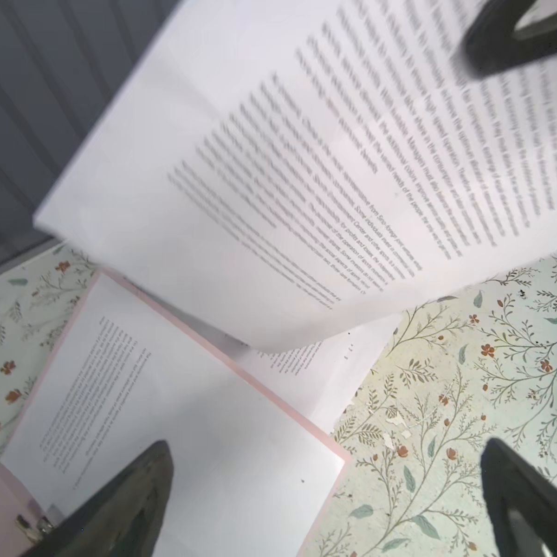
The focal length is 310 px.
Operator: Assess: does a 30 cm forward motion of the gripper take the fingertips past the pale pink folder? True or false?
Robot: true
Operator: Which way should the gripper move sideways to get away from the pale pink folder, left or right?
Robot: right
